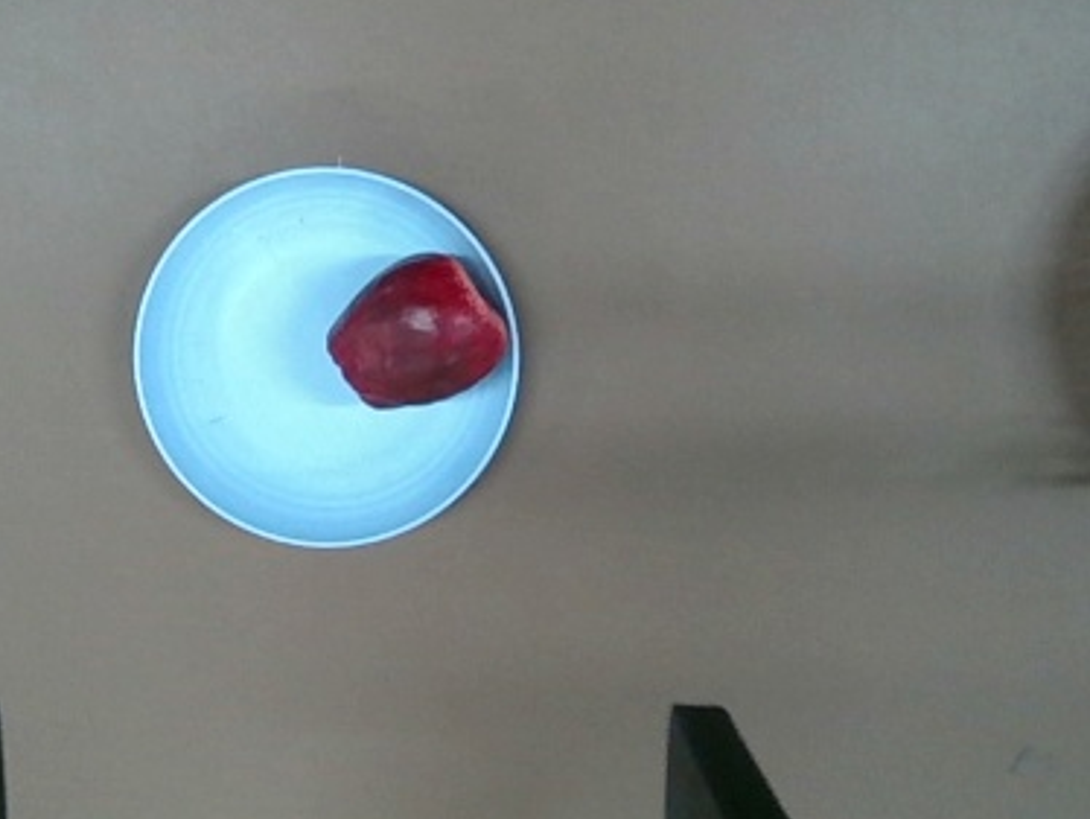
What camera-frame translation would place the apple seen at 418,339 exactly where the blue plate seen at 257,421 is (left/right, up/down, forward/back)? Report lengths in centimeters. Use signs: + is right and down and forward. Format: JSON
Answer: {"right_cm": -8.5, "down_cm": 4.3, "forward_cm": 6.9}
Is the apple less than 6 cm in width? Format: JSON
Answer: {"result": false}
